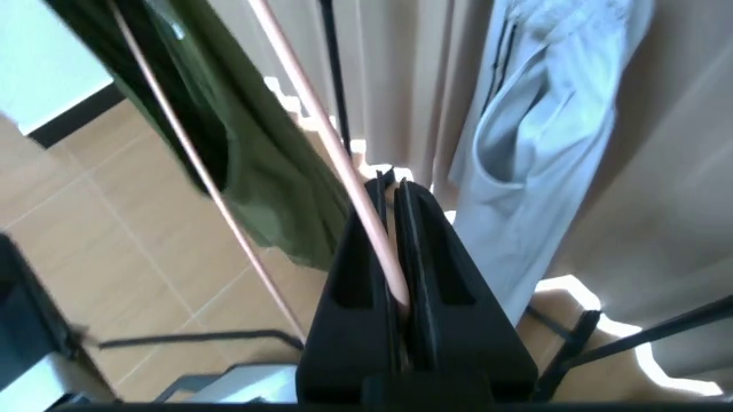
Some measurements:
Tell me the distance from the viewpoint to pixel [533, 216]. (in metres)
0.38m, roughly.
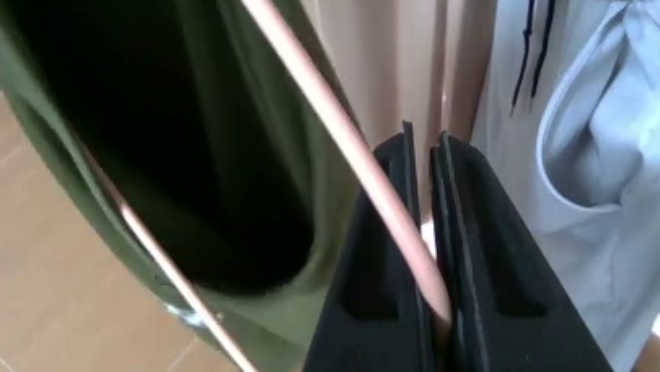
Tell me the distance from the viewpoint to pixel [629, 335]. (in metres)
0.40m, roughly.
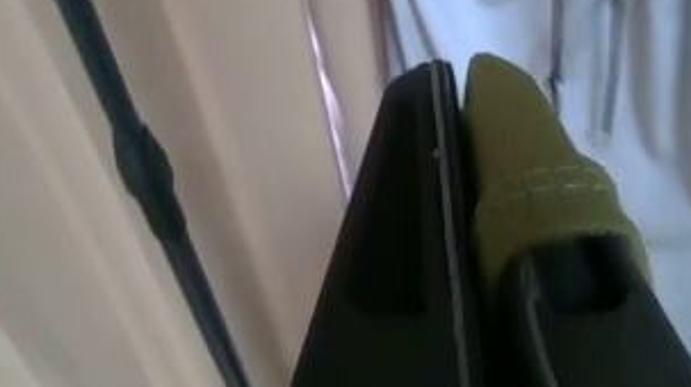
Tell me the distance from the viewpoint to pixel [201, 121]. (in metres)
0.70m, roughly.
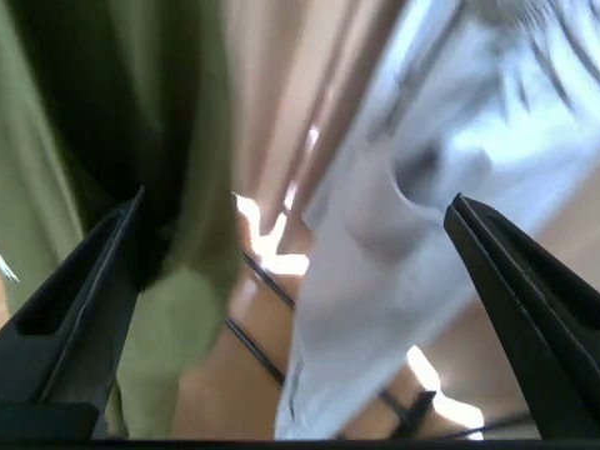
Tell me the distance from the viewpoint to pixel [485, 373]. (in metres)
0.91m, roughly.
